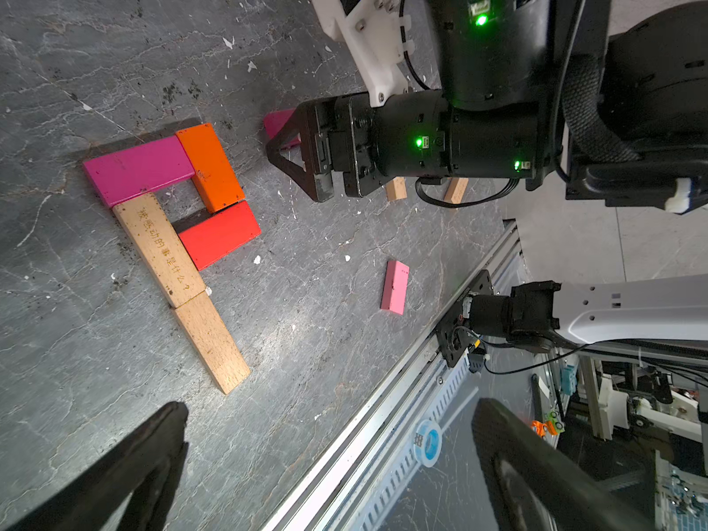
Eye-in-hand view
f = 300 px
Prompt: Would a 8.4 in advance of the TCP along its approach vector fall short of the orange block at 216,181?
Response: No

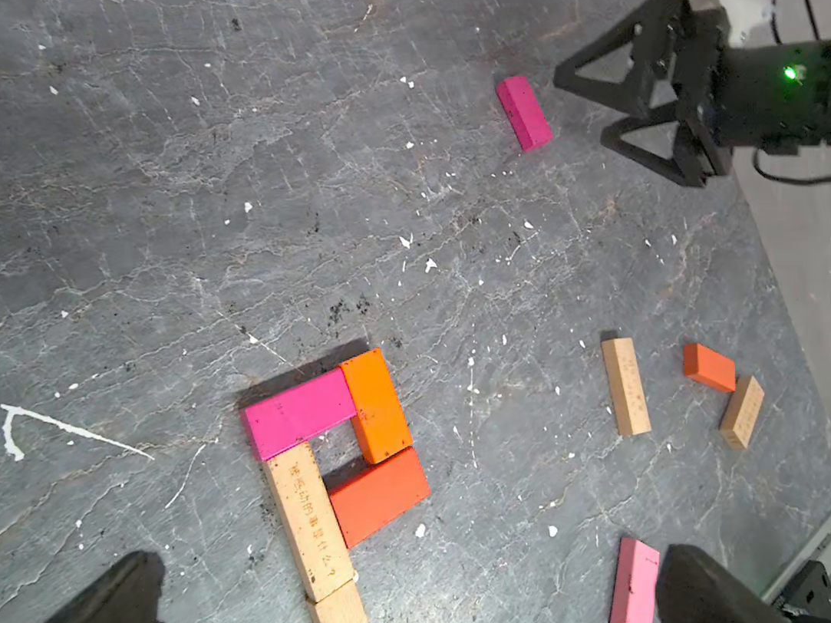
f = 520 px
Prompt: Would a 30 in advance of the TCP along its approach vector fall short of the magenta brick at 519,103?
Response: No

